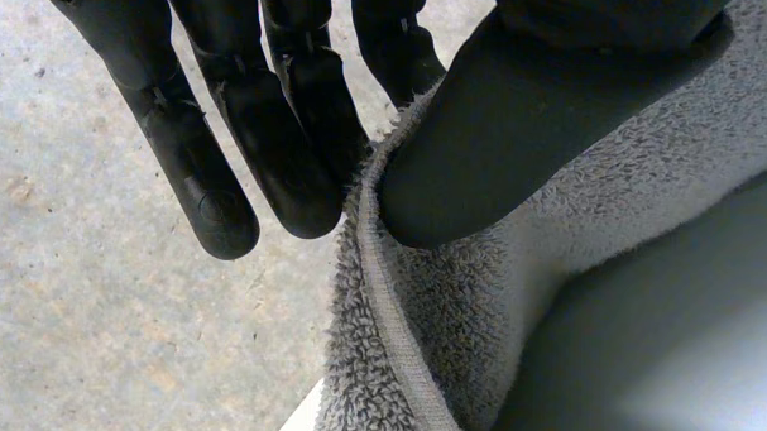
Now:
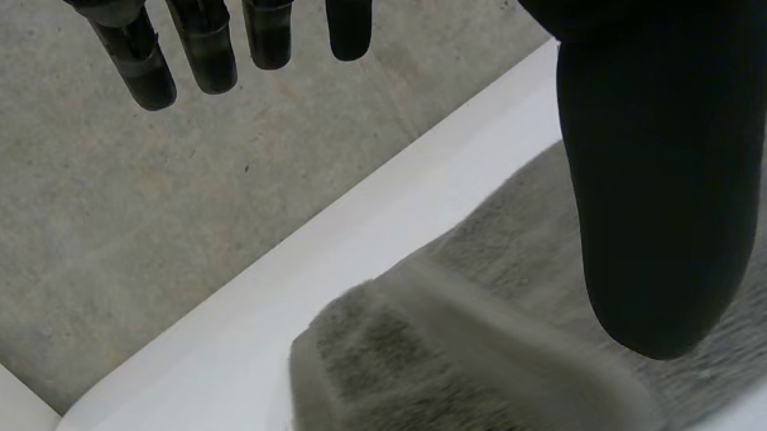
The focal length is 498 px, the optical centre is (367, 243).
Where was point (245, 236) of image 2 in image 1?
[267, 403]
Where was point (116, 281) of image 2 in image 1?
out of view
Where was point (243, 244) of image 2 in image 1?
[267, 412]
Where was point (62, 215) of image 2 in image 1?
[84, 429]
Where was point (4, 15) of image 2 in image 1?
[6, 257]
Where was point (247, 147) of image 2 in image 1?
[250, 315]
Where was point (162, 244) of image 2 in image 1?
out of view
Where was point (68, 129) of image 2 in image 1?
[78, 344]
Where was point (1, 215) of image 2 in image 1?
out of view
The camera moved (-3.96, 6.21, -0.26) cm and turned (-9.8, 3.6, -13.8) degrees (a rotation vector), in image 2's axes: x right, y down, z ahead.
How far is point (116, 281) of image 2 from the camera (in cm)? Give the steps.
Same point in image 1: out of view, so can't triangulate
Estimated depth ≈ 59.2 cm
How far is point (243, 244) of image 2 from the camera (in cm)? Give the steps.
Same point in image 1: (267, 412)
Lens distortion: small
With the camera's turn undone = (267, 412) rotated by (9.8, -3.6, 13.8) degrees = (212, 293)
Disparity in y = 293 - 244 = 49 px
Pixels from centre = 293 - 243 = 50 px
Depth = (focal length · move down - pixels from centre · move ahead) / disparity = (498 · 6.21 - 50 · (-0.26)) / 49 = (3092.58 - (-13)) / 49 = 3105.58 / 49 = 63.4 cm
